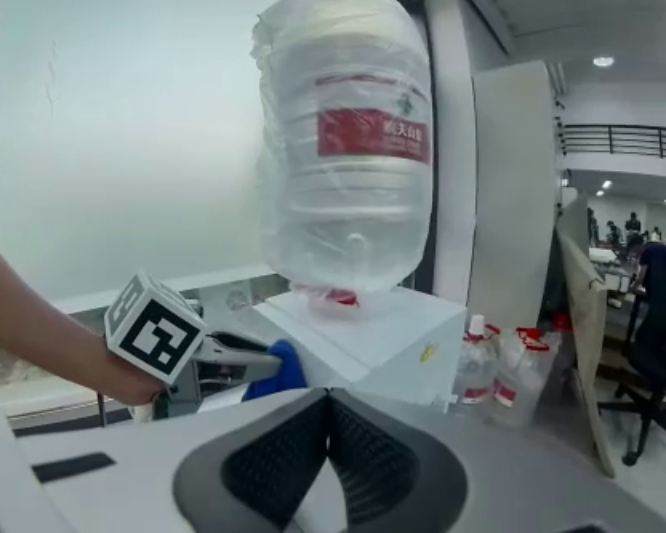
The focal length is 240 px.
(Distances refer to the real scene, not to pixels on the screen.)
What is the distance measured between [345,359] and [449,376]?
0.853ft

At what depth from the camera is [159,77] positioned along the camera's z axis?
1.815 feet

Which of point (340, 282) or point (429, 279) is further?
point (429, 279)

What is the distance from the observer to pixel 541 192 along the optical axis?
94.2 cm

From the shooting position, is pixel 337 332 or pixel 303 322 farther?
pixel 303 322

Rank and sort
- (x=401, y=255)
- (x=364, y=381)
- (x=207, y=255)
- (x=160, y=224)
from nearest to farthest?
(x=364, y=381) < (x=401, y=255) < (x=160, y=224) < (x=207, y=255)

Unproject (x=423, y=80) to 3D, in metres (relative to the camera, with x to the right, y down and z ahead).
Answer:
(0.121, -0.251, 0.269)

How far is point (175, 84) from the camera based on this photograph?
591 millimetres

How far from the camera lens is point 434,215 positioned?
1.430 meters

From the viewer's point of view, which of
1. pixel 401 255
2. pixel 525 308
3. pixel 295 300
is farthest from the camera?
pixel 525 308

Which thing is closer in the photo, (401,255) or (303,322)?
(401,255)

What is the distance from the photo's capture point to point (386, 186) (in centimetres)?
27.2

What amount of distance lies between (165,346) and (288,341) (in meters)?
0.174

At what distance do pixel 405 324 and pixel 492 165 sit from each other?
4.091 ft

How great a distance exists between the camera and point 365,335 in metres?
0.309

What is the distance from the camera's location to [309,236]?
28.8 centimetres

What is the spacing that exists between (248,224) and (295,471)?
33.78 inches

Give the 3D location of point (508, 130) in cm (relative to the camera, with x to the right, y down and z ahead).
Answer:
(91.0, -71.6, 100.2)

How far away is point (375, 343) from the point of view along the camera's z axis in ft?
0.950

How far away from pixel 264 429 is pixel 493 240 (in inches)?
56.43

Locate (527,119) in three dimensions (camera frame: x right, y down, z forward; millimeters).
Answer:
(976, -750, 912)

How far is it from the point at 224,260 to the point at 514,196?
138.2 centimetres

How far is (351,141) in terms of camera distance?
0.255m
